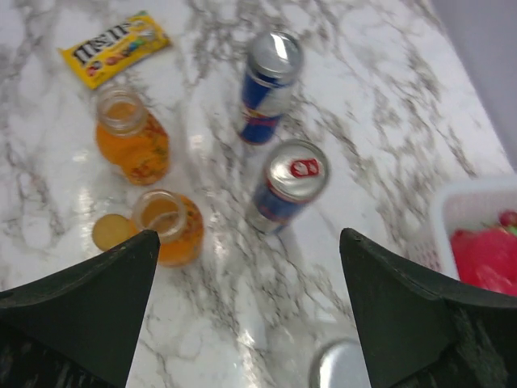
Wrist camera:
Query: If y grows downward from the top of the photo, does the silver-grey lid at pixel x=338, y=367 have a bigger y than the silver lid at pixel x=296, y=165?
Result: yes
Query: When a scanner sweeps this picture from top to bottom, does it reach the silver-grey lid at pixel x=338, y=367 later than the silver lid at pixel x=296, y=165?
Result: yes
